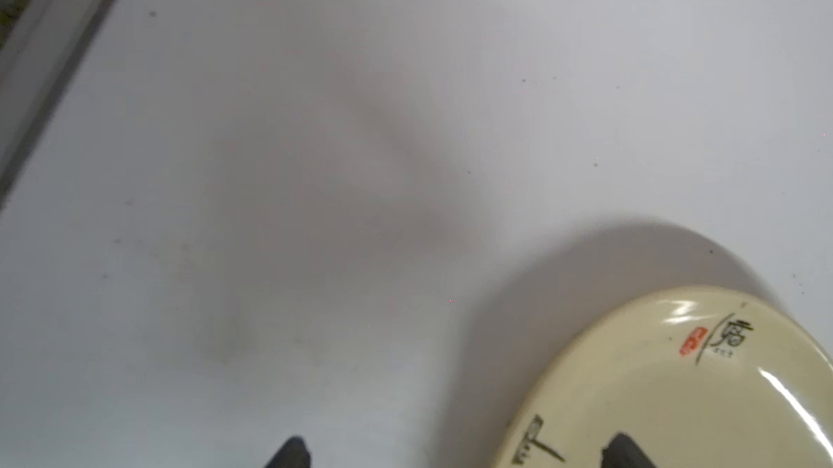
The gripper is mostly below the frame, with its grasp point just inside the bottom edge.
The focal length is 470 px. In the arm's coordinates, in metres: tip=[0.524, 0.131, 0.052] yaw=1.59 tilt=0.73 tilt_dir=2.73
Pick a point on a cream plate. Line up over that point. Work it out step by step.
Cream plate: pixel (697, 372)
Where the gripper would land: (413, 415)
Offset right in the image ≈ 0.092 m
Offset up in the image ≈ 0.005 m
Image right, in the arm's axes = (cos(yaw), sin(yaw)) = (cos(1.59), sin(1.59)) = (-0.019, 1.000)
Image up, in the arm's axes = (-sin(yaw), cos(yaw)) = (-1.000, -0.019)
Move = offset right × image right + offset up × image up = 0.092 × (-0.019, 1.000) + 0.005 × (-1.000, -0.019) = (-0.007, 0.092) m
New position = tip + move = (0.524, 0.131) + (-0.007, 0.092) = (0.517, 0.223) m
Length of the move = √((-0.007)² + 0.092²) = 0.092 m
Lined up before the move (within 0.02 m)? 0.092 ≥ 0.02, so no
